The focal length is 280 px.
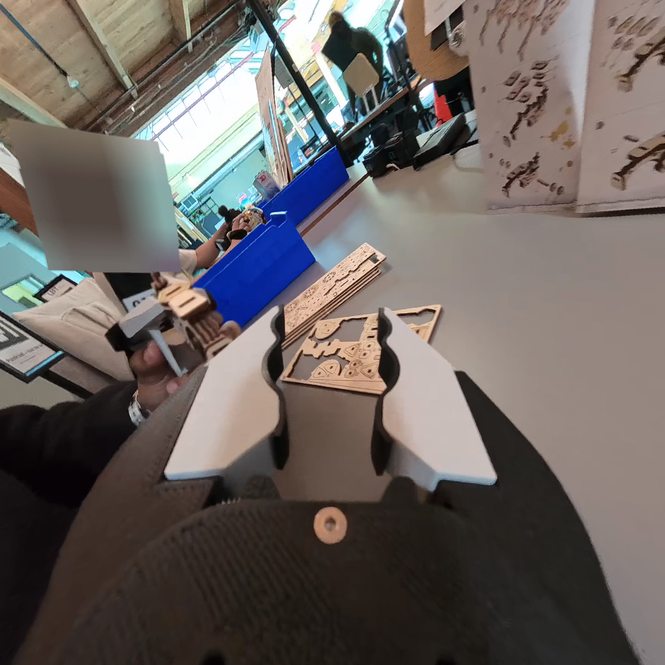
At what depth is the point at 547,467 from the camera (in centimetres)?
6.3

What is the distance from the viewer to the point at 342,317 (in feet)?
1.079

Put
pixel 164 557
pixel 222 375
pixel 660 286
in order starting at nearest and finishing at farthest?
pixel 164 557, pixel 222 375, pixel 660 286

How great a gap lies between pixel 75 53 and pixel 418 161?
5646 mm

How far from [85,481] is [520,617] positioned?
441 millimetres

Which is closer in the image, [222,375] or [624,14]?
[222,375]

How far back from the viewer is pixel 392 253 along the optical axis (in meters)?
0.363

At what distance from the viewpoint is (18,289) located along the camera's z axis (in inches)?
141.54

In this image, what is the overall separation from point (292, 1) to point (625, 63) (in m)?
7.381

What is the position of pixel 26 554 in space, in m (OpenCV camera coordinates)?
(-0.227, 0.165, 0.208)

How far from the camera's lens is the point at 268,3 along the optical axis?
471.7 centimetres

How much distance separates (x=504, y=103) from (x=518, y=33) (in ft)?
0.130

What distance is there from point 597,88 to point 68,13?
18.064ft

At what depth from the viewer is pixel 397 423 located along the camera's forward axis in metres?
0.073

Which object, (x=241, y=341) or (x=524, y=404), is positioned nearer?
(x=241, y=341)

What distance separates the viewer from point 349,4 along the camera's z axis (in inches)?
188.69

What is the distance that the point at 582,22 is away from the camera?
17.1cm

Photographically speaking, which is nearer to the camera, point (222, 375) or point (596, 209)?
point (222, 375)

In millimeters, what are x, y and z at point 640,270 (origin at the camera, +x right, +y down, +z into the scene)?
(172, -35, 156)

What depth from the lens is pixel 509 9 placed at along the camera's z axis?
0.642 ft

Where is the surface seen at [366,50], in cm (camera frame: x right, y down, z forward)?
(27.0, -220.4, 219.1)

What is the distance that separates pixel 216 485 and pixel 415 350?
0.238 feet

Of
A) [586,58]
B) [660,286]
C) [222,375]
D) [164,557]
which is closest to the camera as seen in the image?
[164,557]
